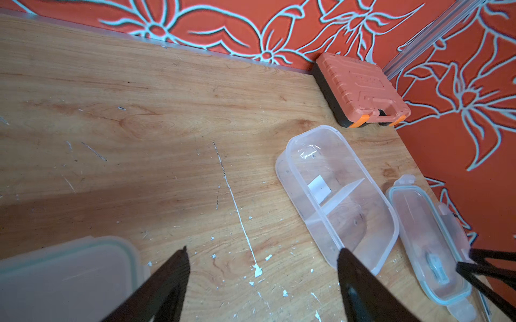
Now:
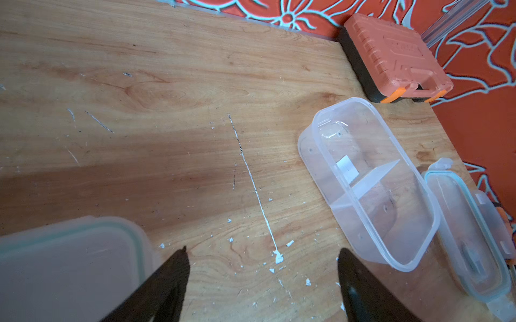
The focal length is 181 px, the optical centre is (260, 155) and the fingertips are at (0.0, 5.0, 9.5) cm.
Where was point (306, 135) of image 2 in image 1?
[283, 158]
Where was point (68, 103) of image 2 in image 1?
[66, 136]
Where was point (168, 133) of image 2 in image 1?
[157, 160]
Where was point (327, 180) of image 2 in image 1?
[301, 198]
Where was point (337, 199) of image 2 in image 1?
[312, 215]
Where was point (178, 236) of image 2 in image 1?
[165, 254]
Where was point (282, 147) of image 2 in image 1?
[262, 169]
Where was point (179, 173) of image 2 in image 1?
[167, 196]
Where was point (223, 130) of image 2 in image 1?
[208, 156]
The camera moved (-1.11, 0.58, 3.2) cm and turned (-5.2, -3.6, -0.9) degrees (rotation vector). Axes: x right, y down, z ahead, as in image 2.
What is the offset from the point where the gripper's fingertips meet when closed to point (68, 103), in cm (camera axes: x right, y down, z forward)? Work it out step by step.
Same point in image 1: (66, 136)
Lens distortion: small
Corrected for the turn = (66, 136) rotated by (5.2, 3.6, 0.9) degrees = (87, 118)
Shift in x = 87 - 68 = 19 px
Pixels from centre = 87 - 260 = -173 px
Depth = (focal length · move right - pixels from centre · move ahead) / shift = (181 · (-1.11) - (-173) · 3.2) / 19 = (-200.91 - (-553.6)) / 19 = 352.69 / 19 = 18.6 cm
Right of the camera ≈ -19.9 cm
Down from the camera ≈ -5.0 cm
Offset = (right, down, depth) - fingertips = (-19.9, -5.0, 18.6) - (0.0, 5.0, 9.5) = (-19.9, -10.0, 9.1) cm
Between the fingers? no
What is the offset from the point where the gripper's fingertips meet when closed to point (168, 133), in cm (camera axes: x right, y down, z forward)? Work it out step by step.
Same point in image 1: (157, 160)
Lens distortion: small
Corrected for the turn = (157, 160) rotated by (5.2, 3.6, 0.9) degrees = (171, 142)
Shift in y = 142 - 133 = 9 px, too small to triangulate
Depth by eye ≈ 20.8 cm
Right of the camera ≈ -10.7 cm
Down from the camera ≈ -2.4 cm
Offset = (right, down, depth) - fingertips = (-10.7, -2.4, 20.8) - (0.0, 5.0, 9.5) = (-10.7, -7.4, 11.3) cm
Between the fingers? no
